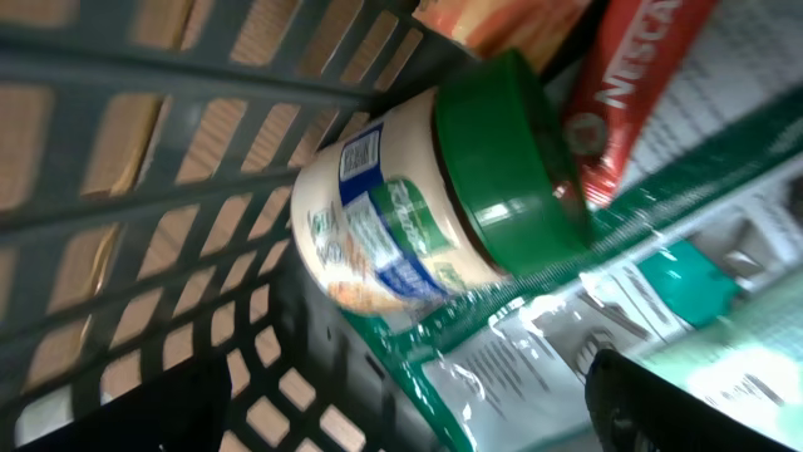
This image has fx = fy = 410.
How far is the barcode near (360, 151) from where the fingertips are?
a. 8.3 inches b. 2.6 inches c. 4.6 inches
Answer: b.
